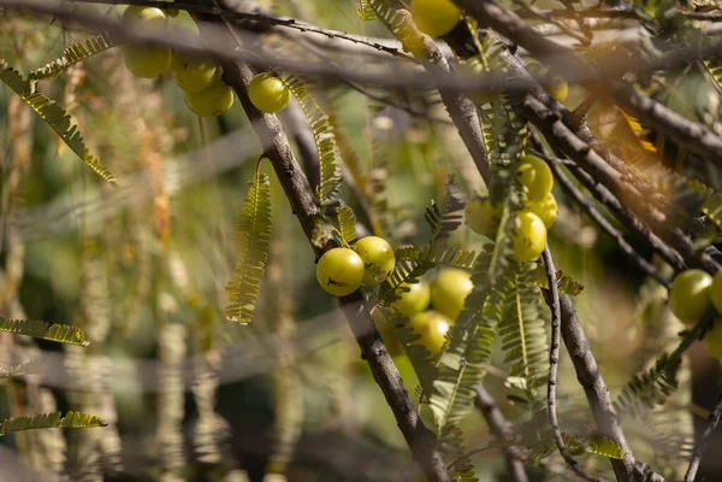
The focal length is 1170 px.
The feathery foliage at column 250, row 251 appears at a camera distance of 560 mm.
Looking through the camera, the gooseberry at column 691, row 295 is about 465 mm away.
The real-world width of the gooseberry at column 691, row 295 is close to 22 mm.
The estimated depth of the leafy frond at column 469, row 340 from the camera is 493 mm.
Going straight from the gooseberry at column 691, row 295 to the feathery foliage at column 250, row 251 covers 208 mm.
